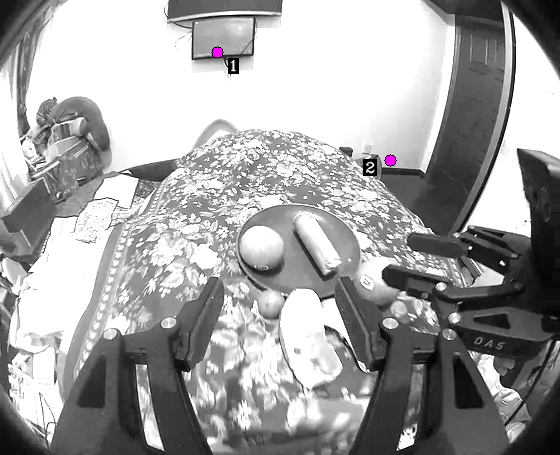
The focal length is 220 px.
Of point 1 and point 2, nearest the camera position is point 1.
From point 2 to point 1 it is 1818 mm.
